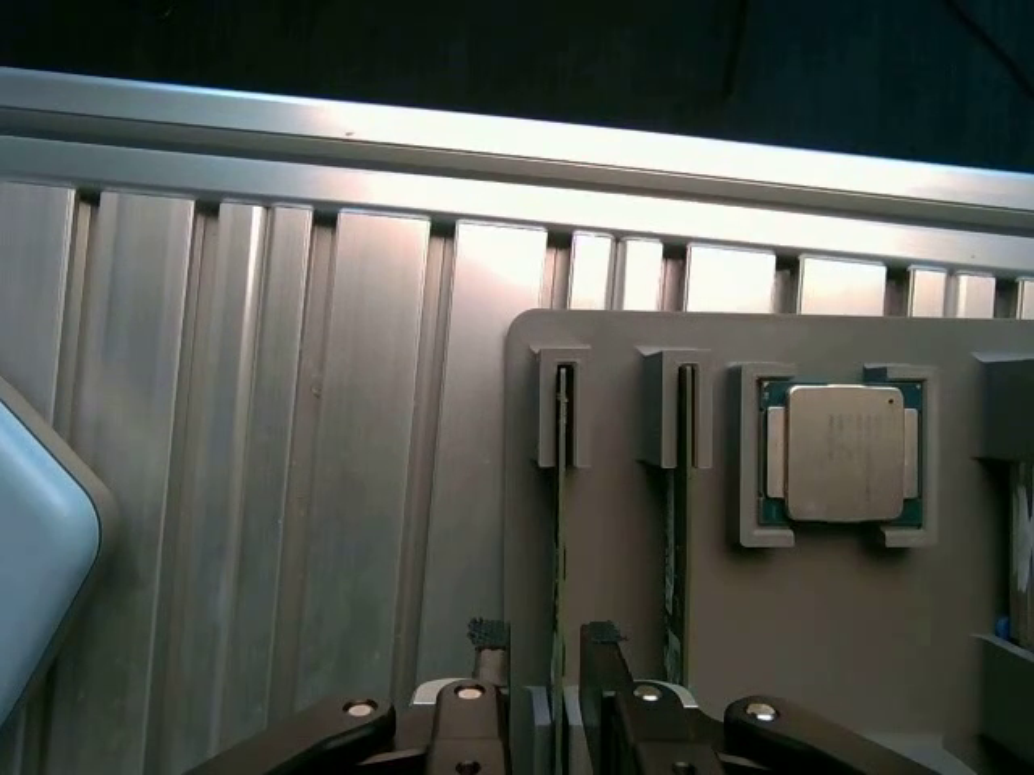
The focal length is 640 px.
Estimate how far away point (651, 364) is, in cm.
20.1
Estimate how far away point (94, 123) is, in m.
0.21
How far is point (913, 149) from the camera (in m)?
1.12
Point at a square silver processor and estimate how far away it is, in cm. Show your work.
Position in the image: (845, 428)
Endpoints: (845, 386), (845, 522)
Size in pixels = 522 - 386 = 136 px
Physical size ~ 4.2 cm
Distance from the camera = focal length * physical size / size in pixels = 640 * 4.2 / 136 = 19.8 cm
